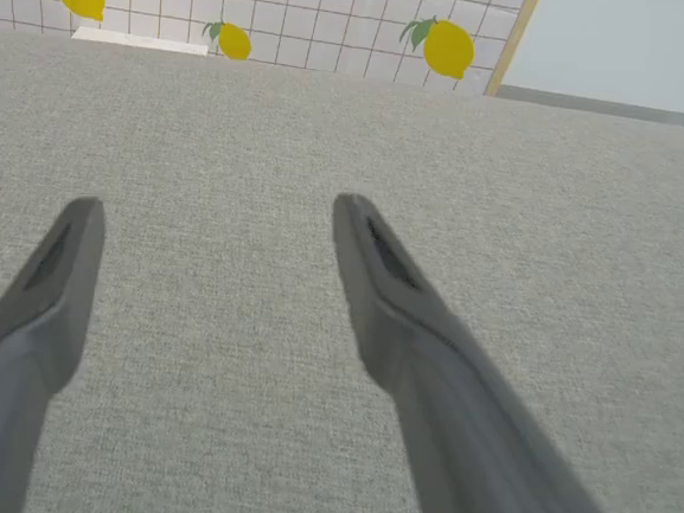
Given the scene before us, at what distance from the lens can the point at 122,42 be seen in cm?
78.4

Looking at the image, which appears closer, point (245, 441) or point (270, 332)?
point (245, 441)

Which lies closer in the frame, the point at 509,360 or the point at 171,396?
the point at 171,396

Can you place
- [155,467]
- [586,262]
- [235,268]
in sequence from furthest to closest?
[586,262], [235,268], [155,467]

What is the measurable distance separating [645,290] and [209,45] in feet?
2.237

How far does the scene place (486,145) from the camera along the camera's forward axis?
0.374 meters

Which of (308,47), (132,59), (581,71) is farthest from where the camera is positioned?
(581,71)

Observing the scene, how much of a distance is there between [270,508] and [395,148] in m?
0.216

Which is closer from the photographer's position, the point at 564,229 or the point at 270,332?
the point at 270,332

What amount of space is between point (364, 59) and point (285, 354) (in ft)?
2.326

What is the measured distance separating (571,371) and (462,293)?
0.156 feet

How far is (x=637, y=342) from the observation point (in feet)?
0.917

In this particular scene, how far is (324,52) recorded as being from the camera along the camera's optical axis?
2.762 ft

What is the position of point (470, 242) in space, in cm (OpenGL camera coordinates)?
(5.8, 0.8, -29.8)

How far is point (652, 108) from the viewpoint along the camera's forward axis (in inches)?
44.29

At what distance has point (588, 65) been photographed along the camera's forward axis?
41.78 inches

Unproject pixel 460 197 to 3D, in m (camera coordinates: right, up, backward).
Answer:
(0.059, 0.032, -0.323)

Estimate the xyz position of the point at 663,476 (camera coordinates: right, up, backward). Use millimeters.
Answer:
(105, -73, -235)

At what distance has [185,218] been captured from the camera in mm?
257

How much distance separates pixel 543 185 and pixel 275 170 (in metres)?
0.152

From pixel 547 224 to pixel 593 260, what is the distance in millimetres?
26

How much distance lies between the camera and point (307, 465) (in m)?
0.198

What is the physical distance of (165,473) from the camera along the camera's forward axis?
18.2 centimetres
